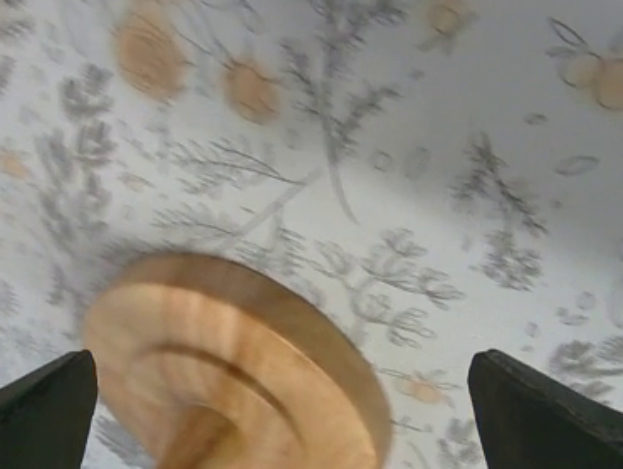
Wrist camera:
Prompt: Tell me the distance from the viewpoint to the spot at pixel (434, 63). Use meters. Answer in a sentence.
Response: In this image, the depth of the spot at pixel (434, 63) is roughly 0.185 m.

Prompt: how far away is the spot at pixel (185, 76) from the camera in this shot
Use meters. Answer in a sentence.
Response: Relative to the camera, the spot at pixel (185, 76) sits at a depth of 0.223 m.

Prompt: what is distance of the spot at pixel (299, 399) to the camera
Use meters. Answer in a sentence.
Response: The distance between the lens and the spot at pixel (299, 399) is 0.258 m.

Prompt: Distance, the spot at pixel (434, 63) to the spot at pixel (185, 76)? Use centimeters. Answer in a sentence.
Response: The actual distance between the spot at pixel (434, 63) and the spot at pixel (185, 76) is close to 8.5 cm.

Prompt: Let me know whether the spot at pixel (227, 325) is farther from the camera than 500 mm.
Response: No.

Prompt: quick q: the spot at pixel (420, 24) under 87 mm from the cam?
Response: No.

